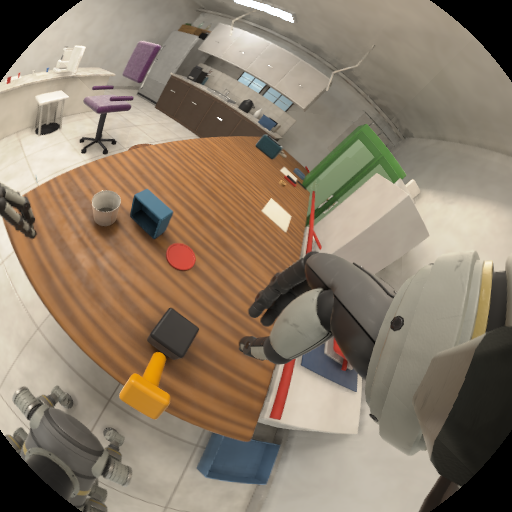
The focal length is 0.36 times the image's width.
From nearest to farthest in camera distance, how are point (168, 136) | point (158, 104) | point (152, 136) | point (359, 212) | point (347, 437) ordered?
1. point (347, 437)
2. point (359, 212)
3. point (152, 136)
4. point (168, 136)
5. point (158, 104)

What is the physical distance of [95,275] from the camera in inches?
14.48

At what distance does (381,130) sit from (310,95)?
1633mm

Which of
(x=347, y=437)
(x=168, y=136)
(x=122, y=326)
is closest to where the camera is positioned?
(x=122, y=326)

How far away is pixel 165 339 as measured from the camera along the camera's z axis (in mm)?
340

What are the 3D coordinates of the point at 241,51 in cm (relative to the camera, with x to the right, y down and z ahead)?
(-26.6, -375.7, 192.2)

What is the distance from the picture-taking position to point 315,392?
66.6cm

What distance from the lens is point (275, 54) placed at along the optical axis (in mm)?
1885

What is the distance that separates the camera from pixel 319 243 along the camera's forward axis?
4.536 ft

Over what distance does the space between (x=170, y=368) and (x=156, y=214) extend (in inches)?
16.77

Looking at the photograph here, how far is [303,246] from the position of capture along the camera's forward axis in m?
1.375

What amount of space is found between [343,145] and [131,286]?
7.541ft

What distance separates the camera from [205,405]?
36.4 centimetres

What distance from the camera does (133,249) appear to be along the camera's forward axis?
485 mm

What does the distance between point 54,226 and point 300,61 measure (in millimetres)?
3863

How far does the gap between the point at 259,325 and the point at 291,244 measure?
596 mm

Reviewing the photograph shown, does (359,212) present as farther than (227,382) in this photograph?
Yes

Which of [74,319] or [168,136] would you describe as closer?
[74,319]

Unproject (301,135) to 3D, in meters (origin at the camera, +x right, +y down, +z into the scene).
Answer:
(0.994, -2.633, 3.406)

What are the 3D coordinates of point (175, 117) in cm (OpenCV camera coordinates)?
(-163.9, -282.0, 281.5)

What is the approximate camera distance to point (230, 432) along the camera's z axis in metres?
0.344

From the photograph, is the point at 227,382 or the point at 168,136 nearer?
the point at 227,382

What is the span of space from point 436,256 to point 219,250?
159.0cm
